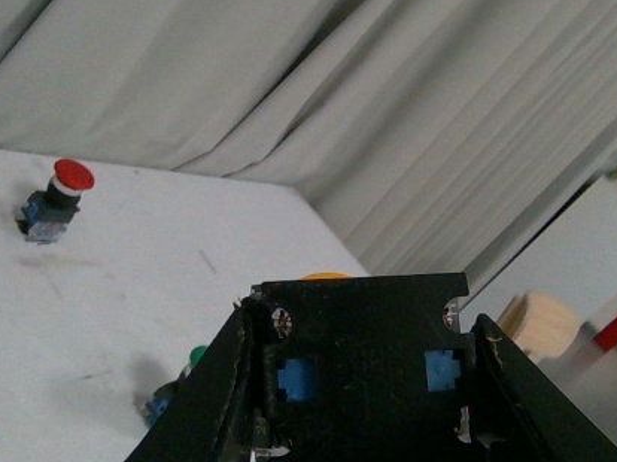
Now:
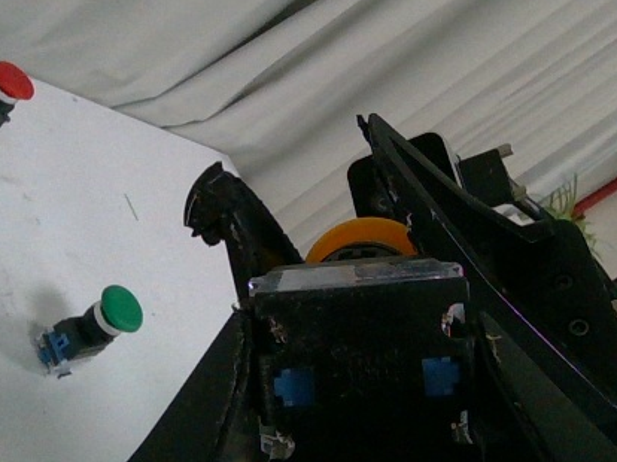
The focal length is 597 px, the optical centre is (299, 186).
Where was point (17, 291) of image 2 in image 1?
[115, 367]
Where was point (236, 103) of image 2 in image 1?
[287, 138]
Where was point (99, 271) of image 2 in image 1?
[187, 331]
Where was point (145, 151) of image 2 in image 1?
[211, 204]
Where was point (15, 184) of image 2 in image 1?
[96, 266]
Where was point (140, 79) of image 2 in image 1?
[191, 139]
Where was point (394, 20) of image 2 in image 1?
[421, 23]
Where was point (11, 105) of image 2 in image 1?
[77, 196]
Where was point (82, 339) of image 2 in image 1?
hidden
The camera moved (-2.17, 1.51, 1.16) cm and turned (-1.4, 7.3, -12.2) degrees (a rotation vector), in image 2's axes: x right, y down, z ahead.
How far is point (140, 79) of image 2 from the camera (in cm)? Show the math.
In image 1: (191, 139)
Lens distortion: small
With the camera's turn undone = (191, 139) rotated by (1.4, -7.3, 12.2) degrees = (125, 92)
Parallax in x = 125 − 140 = -15 px
Pixels from centre = 125 − 299 = -174 px
Depth = (focal length × move right − pixels from centre × move ahead) ÷ parallax = (597 × (-2.17) − (-174) × 1.16) ÷ (-15) = (-1295.49 − (-201.84)) ÷ (-15) = -1093.65 ÷ (-15) = 72.9 cm
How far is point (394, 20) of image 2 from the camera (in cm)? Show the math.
In image 1: (421, 23)
Lens distortion: small
With the camera's turn undone = (421, 23) rotated by (1.4, -7.3, 12.2) degrees = (377, 32)
Parallax in x = 377 − 394 = -17 px
Pixels from centre = 377 − 299 = 78 px
Depth = (focal length × move right − pixels from centre × move ahead) ÷ parallax = (597 × (-2.17) − 78 × 1.16) ÷ (-17) = (-1295.49 − 90.48) ÷ (-17) = -1385.97 ÷ (-17) = 81.5 cm
